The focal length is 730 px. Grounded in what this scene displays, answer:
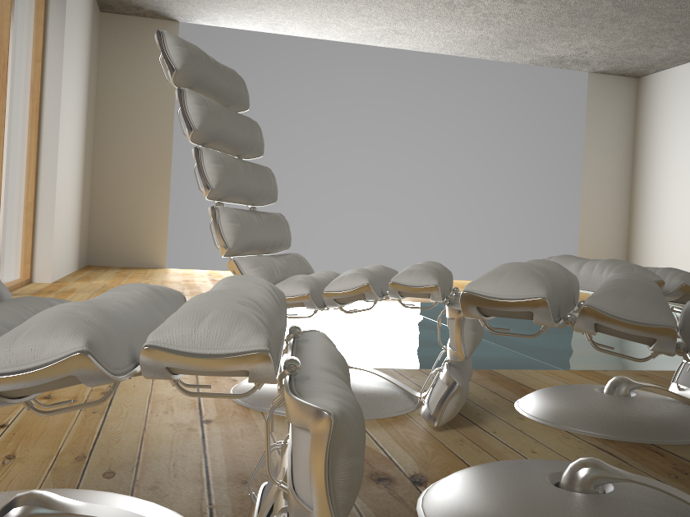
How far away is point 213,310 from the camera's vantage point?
737mm

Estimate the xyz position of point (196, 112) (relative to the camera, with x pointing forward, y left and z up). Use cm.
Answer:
(187, 38, 38)

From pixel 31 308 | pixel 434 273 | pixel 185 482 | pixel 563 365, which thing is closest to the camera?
pixel 31 308

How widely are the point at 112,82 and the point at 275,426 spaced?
20.0 feet

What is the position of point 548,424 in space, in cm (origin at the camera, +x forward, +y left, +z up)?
(188, -52, -43)

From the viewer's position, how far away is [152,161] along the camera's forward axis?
7.18m

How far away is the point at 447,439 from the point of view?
5.60 feet

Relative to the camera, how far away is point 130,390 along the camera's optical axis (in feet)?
6.68

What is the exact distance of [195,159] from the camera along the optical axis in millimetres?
1872

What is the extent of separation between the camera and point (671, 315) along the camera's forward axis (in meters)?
0.95

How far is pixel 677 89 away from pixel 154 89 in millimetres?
5480

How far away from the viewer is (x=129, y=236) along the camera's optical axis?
7.17 meters

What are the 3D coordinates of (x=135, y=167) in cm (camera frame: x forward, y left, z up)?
(715, 205, 89)

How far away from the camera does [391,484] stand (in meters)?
1.38

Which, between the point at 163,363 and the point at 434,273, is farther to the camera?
the point at 434,273

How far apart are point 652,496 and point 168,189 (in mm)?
6517

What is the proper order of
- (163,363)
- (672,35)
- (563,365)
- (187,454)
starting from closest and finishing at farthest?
(163,363) < (187,454) < (563,365) < (672,35)

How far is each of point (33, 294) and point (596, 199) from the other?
6.27m

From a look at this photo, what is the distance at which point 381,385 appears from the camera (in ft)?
6.65

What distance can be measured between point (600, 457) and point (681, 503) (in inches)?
16.4

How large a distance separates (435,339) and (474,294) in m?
2.34

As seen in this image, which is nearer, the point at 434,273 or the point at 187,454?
the point at 187,454

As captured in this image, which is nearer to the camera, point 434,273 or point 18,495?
point 18,495
